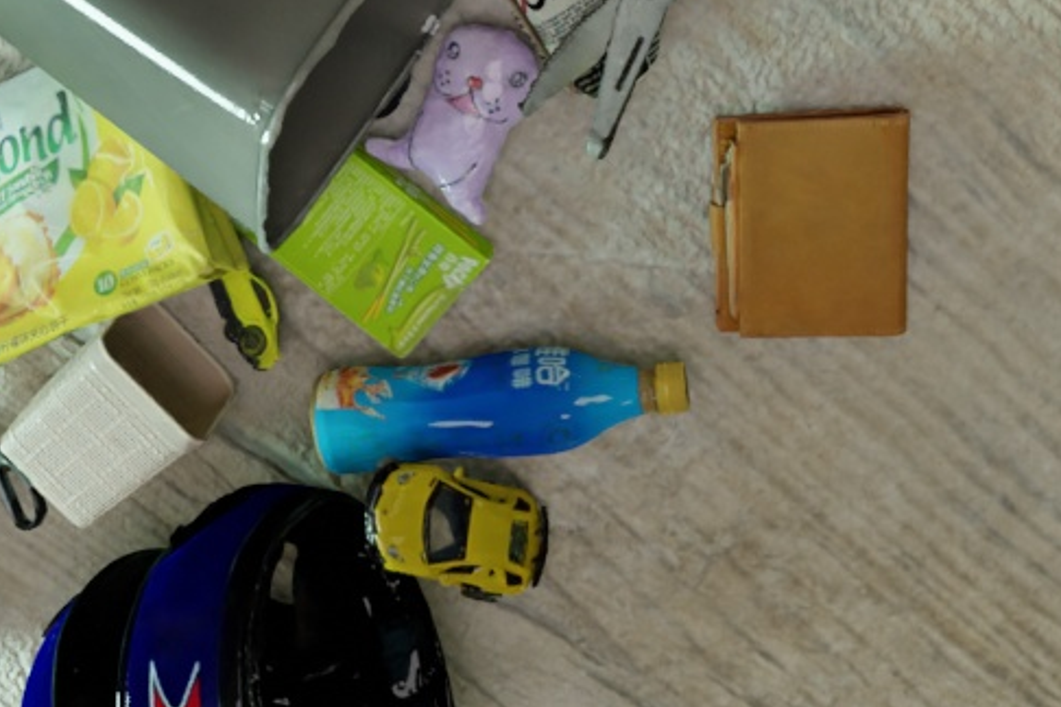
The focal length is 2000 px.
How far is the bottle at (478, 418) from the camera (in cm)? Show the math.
Endpoints: (311, 425), (687, 385)
Real size ≈ 22.3 cm
Size in pixels = √((687 − 311)² + (425 − 385)²) = 378 px
Distance from the camera = focal length × real size ÷ size in pixels = 2000 × 22.3 ÷ 378 = 118.0 cm
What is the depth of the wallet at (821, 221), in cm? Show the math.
Endpoints: (808, 111), (808, 338)
Real size ≈ 12.7 cm
Size in pixels = 338 − 111 = 227 px
Distance from the camera = focal length × real size ÷ size in pixels = 2000 × 12.7 ÷ 227 = 111.9 cm
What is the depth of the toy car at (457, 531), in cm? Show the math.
Endpoints: (366, 501), (547, 555)
Real size ≈ 11.1 cm
Size in pixels = √((547 − 366)² + (555 − 501)²) = 189 px
Distance from the camera = focal length × real size ÷ size in pixels = 2000 × 11.1 ÷ 189 = 117.5 cm
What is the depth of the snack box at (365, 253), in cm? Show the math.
Endpoints: (315, 199), (451, 307)
Real size ≈ 10.3 cm
Size in pixels = √((451 − 315)² + (307 − 199)²) = 174 px
Distance from the camera = focal length × real size ÷ size in pixels = 2000 × 10.3 ÷ 174 = 118.4 cm
